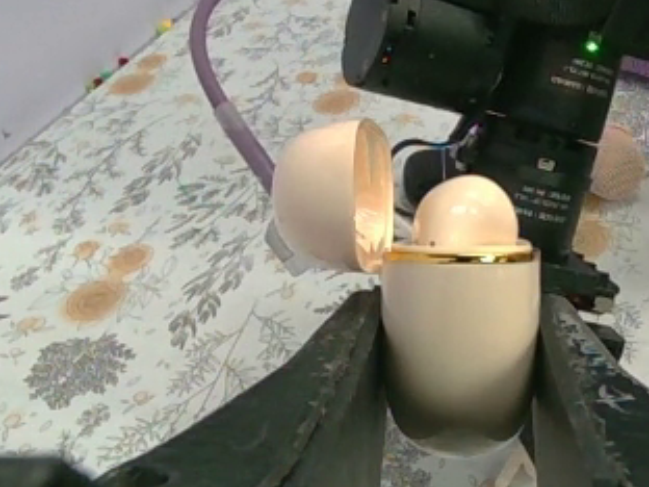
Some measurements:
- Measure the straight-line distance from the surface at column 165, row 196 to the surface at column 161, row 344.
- 6.2 inches
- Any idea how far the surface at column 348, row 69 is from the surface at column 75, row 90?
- 21.8 inches
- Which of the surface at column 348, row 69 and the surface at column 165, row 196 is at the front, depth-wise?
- the surface at column 348, row 69
